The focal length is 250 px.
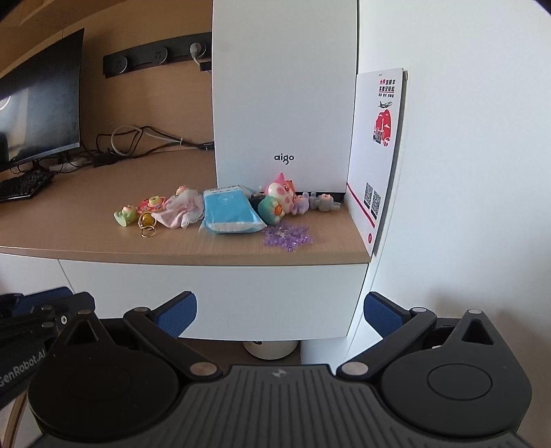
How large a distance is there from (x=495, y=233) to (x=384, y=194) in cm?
15.2

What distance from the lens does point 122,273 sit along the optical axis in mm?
316

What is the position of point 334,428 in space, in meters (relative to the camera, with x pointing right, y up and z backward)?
(0.011, -0.037, -0.038)

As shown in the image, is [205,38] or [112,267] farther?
[205,38]

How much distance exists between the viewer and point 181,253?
307 millimetres

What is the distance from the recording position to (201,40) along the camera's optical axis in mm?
595

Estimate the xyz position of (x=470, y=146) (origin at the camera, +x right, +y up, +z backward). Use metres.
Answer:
(0.125, 0.057, -0.127)

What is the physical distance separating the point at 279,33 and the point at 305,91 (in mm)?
97

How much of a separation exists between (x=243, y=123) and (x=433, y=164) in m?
0.28

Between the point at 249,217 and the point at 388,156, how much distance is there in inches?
6.99

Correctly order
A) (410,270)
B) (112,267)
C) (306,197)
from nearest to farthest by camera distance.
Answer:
1. (410,270)
2. (112,267)
3. (306,197)

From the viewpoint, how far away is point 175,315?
10.3 cm

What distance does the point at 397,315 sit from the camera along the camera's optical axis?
0.310 feet

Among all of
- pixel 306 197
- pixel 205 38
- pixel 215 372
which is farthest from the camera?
pixel 205 38

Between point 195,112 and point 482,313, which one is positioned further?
point 195,112

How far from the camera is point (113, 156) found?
71.6 cm

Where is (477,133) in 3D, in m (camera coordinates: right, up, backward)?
(0.125, 0.063, -0.117)

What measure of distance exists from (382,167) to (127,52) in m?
0.86

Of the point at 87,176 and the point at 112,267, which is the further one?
the point at 87,176

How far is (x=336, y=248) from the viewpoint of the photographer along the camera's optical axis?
1.043 ft

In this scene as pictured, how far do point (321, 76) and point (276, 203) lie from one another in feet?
0.65

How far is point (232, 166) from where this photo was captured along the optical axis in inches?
15.46

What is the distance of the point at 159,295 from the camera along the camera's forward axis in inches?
13.25
